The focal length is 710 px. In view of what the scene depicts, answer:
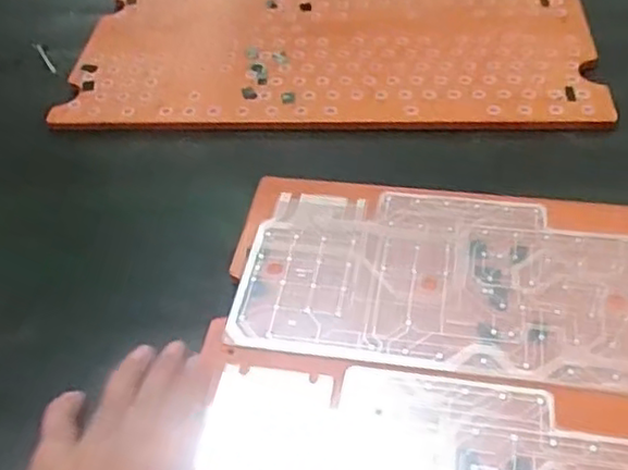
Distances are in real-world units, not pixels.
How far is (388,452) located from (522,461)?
6.5cm

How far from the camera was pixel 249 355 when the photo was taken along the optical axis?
393 millimetres

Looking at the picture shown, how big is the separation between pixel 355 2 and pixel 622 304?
14.30 inches

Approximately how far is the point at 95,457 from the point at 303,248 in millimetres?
169

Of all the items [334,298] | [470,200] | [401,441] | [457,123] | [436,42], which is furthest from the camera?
[436,42]

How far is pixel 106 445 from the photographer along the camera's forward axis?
0.349m

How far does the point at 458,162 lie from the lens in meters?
0.511

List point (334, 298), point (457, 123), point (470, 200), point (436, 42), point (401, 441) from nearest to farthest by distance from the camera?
point (401, 441), point (334, 298), point (470, 200), point (457, 123), point (436, 42)

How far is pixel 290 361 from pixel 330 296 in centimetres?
4.8

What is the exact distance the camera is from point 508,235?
1.428 feet

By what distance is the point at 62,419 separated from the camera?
14.45 inches

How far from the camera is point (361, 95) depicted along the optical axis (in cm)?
54.0

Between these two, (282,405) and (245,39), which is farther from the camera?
(245,39)

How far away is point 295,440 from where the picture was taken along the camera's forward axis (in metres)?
0.351

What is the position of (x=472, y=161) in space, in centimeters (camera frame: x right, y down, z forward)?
(11.5, -5.3, 51.1)

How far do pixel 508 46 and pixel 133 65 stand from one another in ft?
1.019

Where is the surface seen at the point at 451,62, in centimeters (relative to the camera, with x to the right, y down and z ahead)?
(10.9, -13.7, 55.8)

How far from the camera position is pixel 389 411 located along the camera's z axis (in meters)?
0.367

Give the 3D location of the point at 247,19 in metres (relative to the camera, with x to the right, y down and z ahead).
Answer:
(-0.059, -0.192, 0.625)

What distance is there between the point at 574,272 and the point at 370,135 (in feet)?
0.591

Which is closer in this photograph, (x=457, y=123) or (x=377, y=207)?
(x=377, y=207)

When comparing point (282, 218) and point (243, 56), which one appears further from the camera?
point (243, 56)

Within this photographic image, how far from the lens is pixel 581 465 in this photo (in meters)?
0.339
